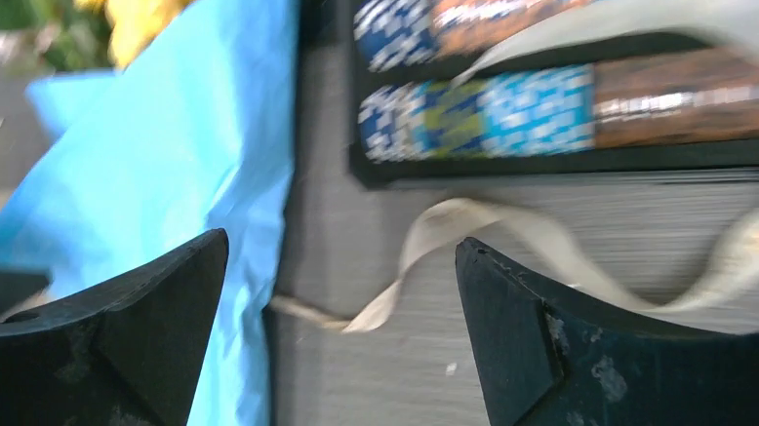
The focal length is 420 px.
Input: Tell the distance of the fingers tips to the cream ribbon located at (x=456, y=216). (Unit: metres) No need to be exact. Digits only.
Output: 0.14
Input: Quick sanity check: is the black case located at (x=729, y=157) closer than 0.2 meters to the end effector tips?
Output: yes
